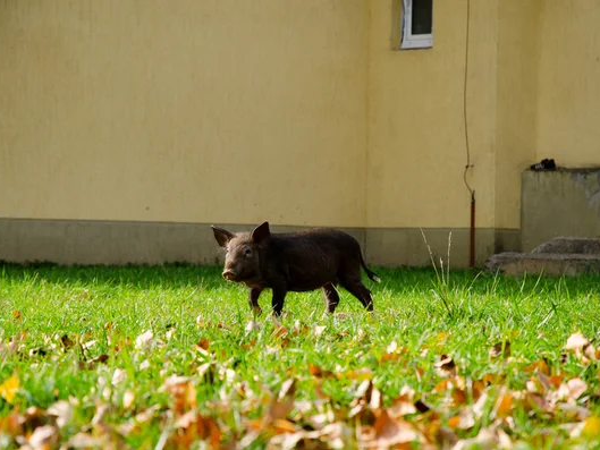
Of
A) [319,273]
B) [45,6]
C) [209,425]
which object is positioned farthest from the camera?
[45,6]

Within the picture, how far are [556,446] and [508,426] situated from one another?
28.9 inches

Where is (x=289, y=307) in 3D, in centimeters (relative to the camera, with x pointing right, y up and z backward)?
(-8, -64, -1688)

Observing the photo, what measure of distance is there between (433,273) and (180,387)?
1750cm

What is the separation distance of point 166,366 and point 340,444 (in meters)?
2.38

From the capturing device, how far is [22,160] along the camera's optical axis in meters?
27.4

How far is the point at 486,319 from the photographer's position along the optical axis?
499 inches

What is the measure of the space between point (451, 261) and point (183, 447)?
2175 centimetres

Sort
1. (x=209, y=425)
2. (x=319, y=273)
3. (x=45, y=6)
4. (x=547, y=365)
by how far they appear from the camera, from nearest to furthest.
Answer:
(x=209, y=425), (x=547, y=365), (x=319, y=273), (x=45, y=6)

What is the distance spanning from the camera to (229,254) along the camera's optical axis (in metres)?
14.2

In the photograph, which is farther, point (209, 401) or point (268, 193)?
point (268, 193)

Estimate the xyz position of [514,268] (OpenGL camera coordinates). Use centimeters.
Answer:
(240, -48, -2455)

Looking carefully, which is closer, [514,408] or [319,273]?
[514,408]

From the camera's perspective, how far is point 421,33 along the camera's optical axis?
28.9 m

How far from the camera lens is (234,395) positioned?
309 inches

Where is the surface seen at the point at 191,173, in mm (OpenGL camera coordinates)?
(-1390, 652, -27959)

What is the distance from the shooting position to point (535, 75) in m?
28.1

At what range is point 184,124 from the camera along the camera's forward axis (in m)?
27.8

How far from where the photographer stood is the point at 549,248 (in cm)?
2608

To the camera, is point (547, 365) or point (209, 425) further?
point (547, 365)

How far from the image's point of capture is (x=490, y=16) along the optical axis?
89.9ft

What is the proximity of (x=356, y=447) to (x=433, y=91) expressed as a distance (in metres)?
21.6

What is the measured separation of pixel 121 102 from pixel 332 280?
1215 cm
